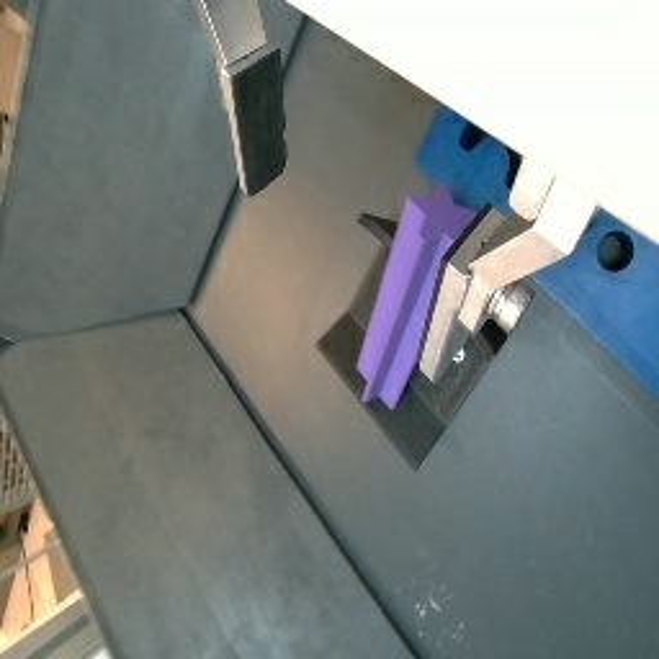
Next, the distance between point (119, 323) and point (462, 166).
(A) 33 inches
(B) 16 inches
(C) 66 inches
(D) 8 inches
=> B
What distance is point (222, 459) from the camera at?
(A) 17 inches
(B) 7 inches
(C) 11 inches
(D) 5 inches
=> A
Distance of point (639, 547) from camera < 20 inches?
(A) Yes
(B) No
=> A
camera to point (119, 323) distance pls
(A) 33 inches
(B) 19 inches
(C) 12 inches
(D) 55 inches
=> B
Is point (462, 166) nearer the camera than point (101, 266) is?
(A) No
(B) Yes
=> B
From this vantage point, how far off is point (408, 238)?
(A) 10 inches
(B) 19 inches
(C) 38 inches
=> A
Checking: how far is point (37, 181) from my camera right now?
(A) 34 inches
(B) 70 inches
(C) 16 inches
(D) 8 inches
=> C
